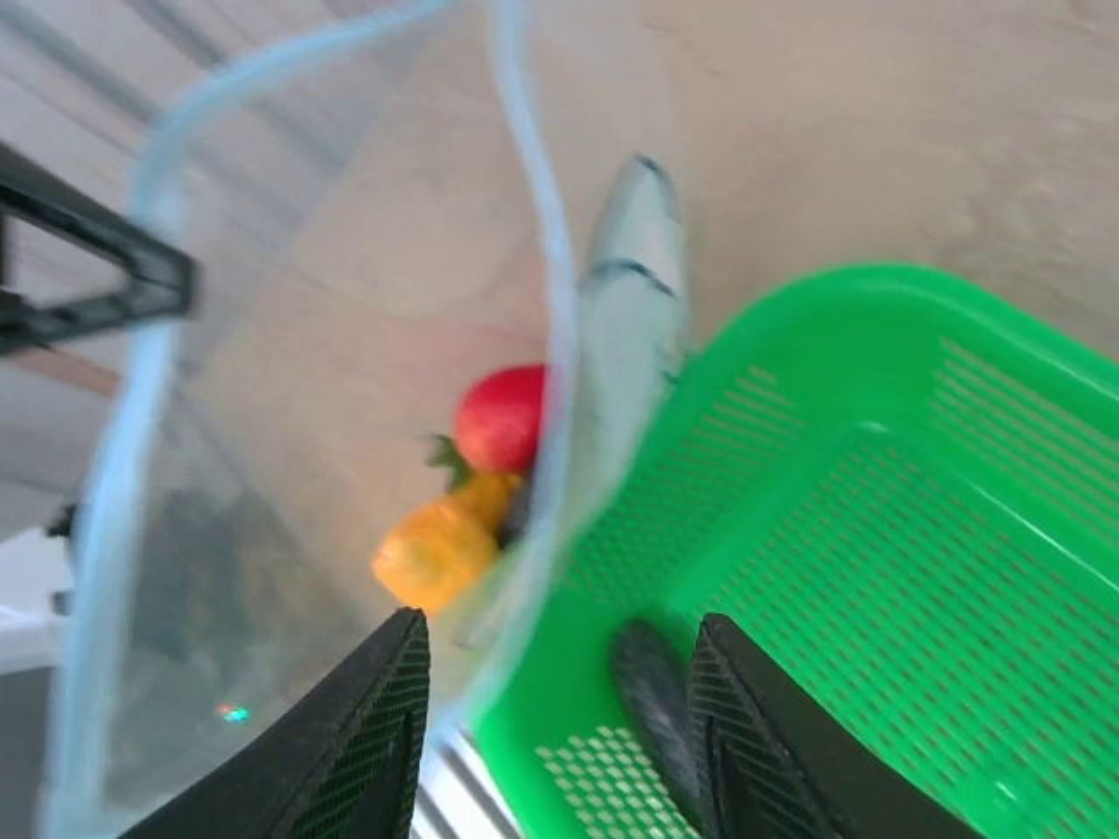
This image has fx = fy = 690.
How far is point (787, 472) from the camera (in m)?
0.346
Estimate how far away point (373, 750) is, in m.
0.070
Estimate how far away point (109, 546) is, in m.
0.163
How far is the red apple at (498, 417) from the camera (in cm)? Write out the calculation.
Physical size ~ 4.9 cm
Endpoints: (493, 470), (503, 371)
Apparent size = sqrt((503 - 493)**2 + (470 - 371)**2) = 100 px
Distance from the camera = focal length * physical size / apparent size = 690 * 4.9 / 100 = 33.8 cm
